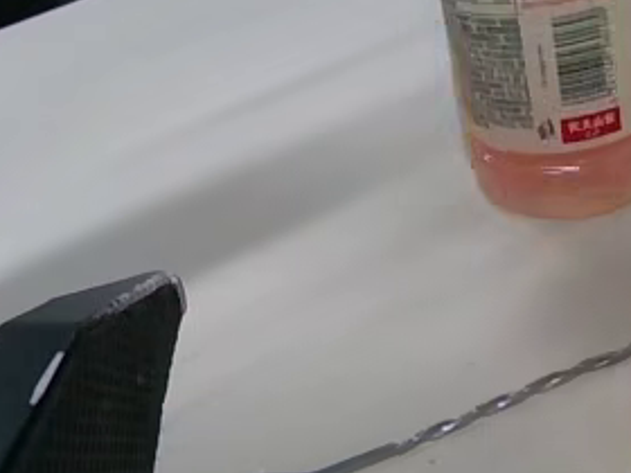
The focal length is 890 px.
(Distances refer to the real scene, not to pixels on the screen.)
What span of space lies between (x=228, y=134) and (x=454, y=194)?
139mm

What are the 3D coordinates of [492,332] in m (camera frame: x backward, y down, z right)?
(-0.336, 0.037, 0.068)

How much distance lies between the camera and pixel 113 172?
47.4 cm

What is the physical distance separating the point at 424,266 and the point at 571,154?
7.6 centimetres

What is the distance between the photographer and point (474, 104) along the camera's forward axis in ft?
1.158

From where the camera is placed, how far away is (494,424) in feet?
0.998

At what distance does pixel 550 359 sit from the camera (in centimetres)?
32.0

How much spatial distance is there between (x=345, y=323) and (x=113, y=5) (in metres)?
0.380

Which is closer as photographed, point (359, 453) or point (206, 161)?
point (359, 453)

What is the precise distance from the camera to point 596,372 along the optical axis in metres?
0.311

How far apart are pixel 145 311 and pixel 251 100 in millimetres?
427

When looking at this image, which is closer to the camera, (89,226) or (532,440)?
(532,440)

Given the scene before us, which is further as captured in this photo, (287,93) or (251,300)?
(287,93)

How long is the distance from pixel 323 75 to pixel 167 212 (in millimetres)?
132

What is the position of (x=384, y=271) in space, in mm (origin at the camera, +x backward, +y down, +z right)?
(-375, 15, 29)

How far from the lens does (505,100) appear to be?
0.337 meters

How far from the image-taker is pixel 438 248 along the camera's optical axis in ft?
1.240

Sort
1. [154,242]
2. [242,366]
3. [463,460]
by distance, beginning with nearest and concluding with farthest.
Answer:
[463,460] < [242,366] < [154,242]

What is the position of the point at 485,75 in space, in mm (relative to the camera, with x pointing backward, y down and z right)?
(-334, -62, 65)

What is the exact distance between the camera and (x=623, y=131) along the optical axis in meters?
0.341

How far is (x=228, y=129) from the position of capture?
0.486 meters

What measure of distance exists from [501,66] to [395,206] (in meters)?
0.100

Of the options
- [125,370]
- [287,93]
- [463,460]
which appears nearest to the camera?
[125,370]
